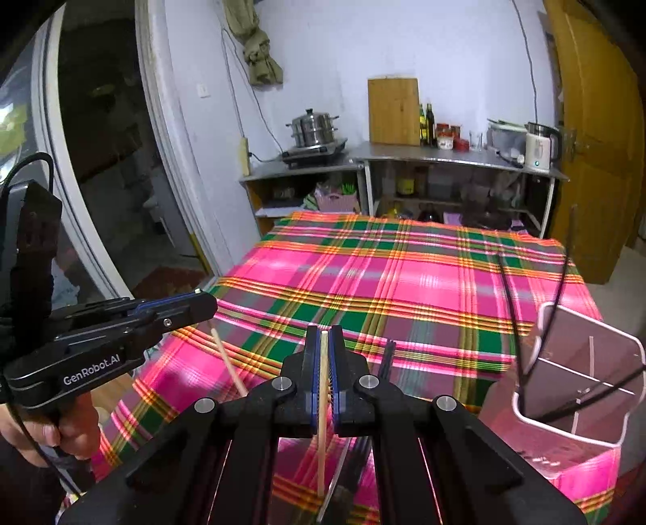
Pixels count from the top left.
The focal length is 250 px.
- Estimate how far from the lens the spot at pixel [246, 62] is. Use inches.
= 44.8
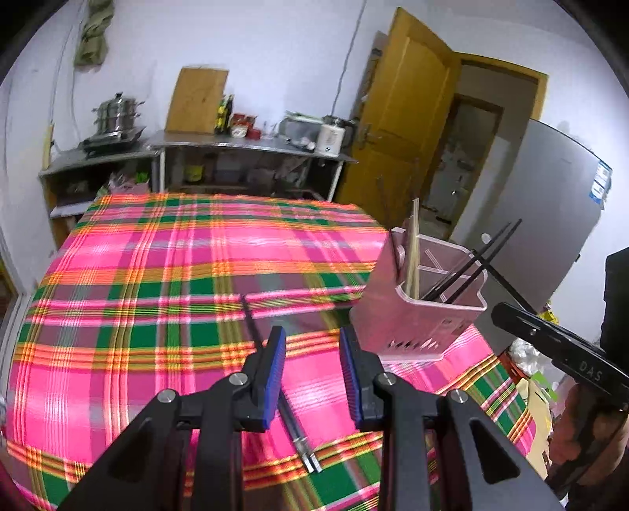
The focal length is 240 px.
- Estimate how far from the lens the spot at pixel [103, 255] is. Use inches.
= 11.4
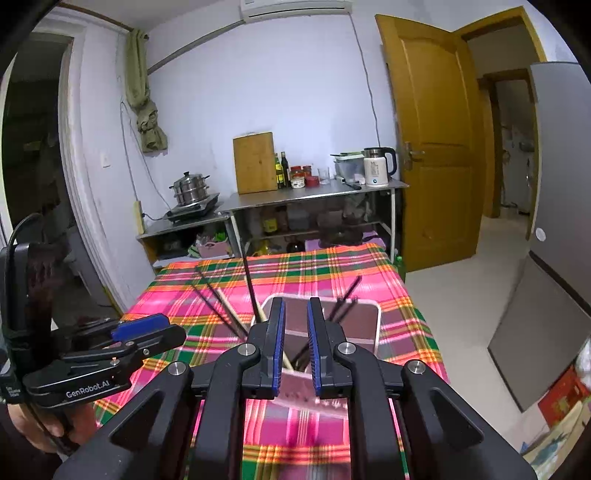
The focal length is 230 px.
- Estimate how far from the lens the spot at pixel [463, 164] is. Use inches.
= 49.5
